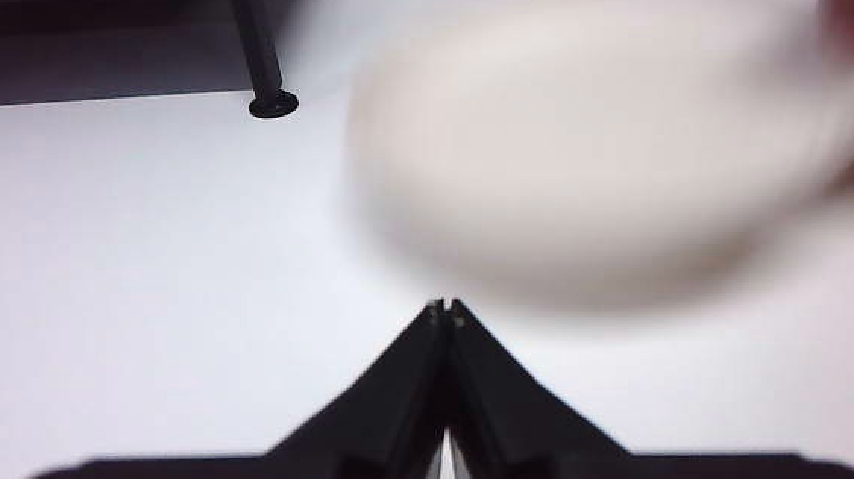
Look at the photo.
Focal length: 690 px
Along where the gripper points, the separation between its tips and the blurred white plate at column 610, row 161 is 8.1 inches.
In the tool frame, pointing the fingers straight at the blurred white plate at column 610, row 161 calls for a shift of 3.2 inches right and 1.4 inches down.
